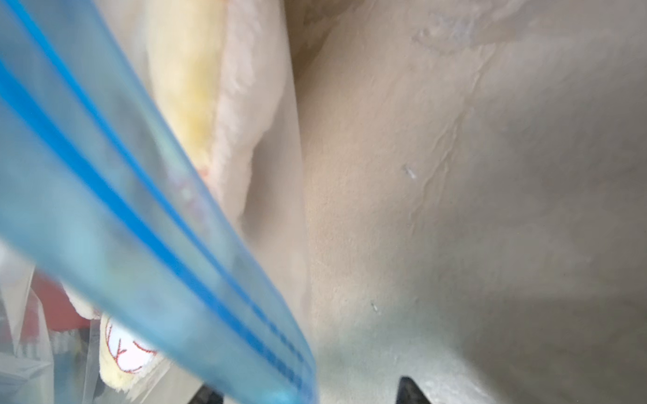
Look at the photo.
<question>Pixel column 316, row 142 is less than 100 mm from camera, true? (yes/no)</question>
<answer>No</answer>
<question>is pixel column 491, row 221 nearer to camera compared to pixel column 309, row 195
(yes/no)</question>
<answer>Yes</answer>
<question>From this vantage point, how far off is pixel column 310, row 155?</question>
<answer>Close to 162 mm.</answer>
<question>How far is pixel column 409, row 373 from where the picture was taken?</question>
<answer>121 mm from the camera.</answer>
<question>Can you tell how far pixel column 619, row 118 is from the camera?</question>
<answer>Pixel column 619, row 118 sits about 85 mm away.</answer>
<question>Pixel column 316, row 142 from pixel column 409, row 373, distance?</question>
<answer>Around 104 mm.</answer>
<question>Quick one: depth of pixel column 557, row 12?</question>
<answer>Depth: 95 mm.</answer>
